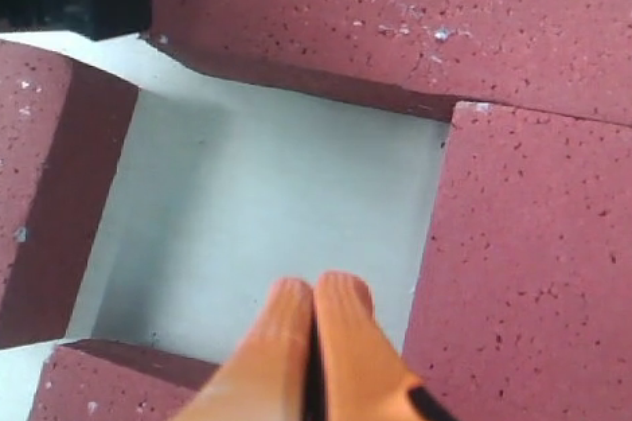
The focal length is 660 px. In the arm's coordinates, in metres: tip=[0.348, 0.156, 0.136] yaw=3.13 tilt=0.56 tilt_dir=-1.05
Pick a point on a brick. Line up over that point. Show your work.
Brick: at (8, 131)
Spot straight below the gripper: (406, 284)
Gap right in the image: about -0.163 m
Gap up in the image: about 0.054 m
Image right, in the arm's axes = (cos(yaw), sin(yaw)) = (cos(3.13), sin(3.13)) = (-1.000, 0.012)
Image up, in the arm's axes = (-sin(yaw), cos(yaw)) = (-0.012, -1.000)
Move = gap right * image right + gap up * image up = -0.163 * (-1.000, 0.012) + 0.054 * (-0.012, -1.000) = (0.162, -0.056) m
Goal = tip + move = (0.348, 0.156) + (0.162, -0.056) = (0.510, 0.100) m
Length of the move = sqrt(0.162^2 + (-0.056)^2) = 0.171 m
Lined up before the move (within 0.02 m)? 0.171 >= 0.02, so no
